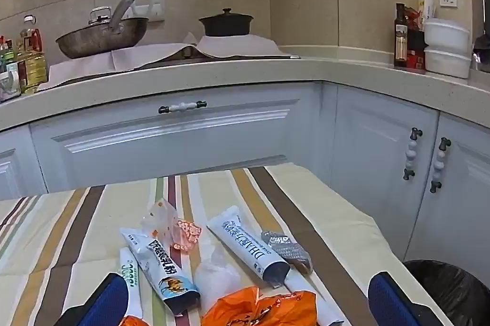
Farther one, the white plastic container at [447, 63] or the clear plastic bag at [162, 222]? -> The white plastic container
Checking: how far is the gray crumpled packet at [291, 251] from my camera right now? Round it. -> 11 in
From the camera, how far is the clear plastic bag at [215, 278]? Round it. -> 9 in
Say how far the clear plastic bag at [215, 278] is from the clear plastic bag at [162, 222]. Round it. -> 5 in
